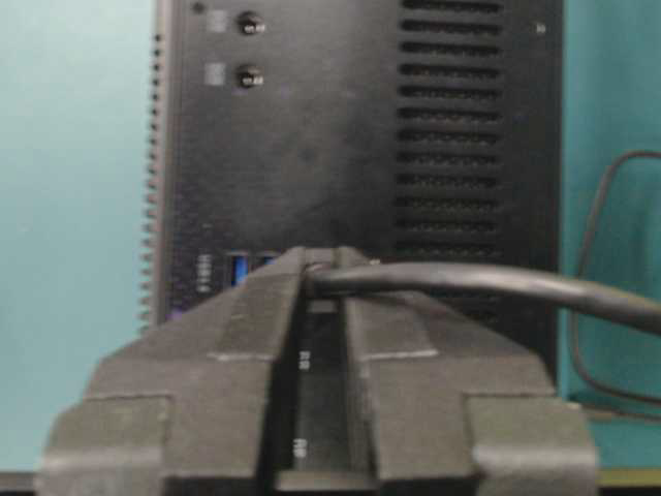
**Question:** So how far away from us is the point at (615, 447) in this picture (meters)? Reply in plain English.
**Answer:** Along the camera's viewing axis, the point at (615, 447) is 0.362 metres out.

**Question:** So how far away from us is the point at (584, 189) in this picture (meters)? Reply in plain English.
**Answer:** Along the camera's viewing axis, the point at (584, 189) is 0.380 metres out.

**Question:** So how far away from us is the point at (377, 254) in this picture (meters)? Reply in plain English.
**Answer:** Along the camera's viewing axis, the point at (377, 254) is 0.185 metres out.

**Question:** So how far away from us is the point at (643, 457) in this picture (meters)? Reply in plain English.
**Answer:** Along the camera's viewing axis, the point at (643, 457) is 0.363 metres out.

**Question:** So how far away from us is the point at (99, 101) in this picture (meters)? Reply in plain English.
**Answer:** Along the camera's viewing axis, the point at (99, 101) is 0.356 metres out.

